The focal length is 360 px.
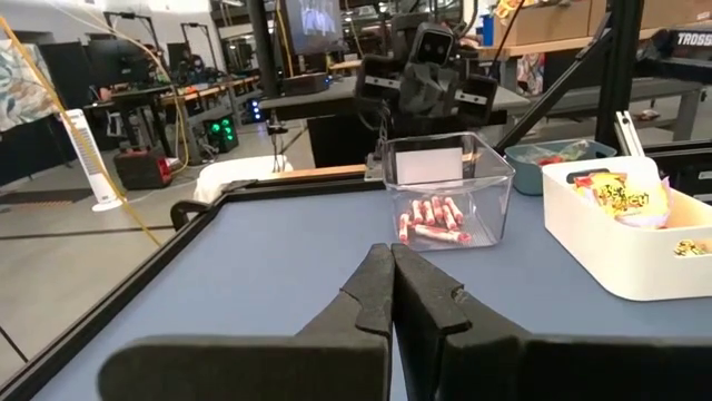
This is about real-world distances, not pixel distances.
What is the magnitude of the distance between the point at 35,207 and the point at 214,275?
4.66m

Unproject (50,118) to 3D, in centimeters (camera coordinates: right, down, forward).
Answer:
(-419.2, -116.3, 485.2)

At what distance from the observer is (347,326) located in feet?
0.20

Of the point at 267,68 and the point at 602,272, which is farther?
the point at 267,68

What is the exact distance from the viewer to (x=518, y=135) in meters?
0.65

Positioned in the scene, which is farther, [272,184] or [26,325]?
[26,325]

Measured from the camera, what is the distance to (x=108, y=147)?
13.607 ft

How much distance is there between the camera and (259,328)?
378 millimetres

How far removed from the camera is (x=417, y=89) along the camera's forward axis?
0.47 meters

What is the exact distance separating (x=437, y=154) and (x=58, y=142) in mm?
6123

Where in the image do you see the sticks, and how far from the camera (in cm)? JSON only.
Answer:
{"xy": [433, 218], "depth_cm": 44.4}

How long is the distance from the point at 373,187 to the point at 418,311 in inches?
24.92

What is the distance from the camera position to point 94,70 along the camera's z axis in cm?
350.0

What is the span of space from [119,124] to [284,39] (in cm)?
381.4

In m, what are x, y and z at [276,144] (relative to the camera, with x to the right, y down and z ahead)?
(-0.292, -0.212, 1.277)

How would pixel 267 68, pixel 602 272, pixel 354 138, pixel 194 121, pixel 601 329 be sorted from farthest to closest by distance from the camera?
pixel 194 121 > pixel 354 138 > pixel 267 68 > pixel 602 272 > pixel 601 329

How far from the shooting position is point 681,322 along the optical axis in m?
0.31

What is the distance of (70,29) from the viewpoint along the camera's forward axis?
404.5cm
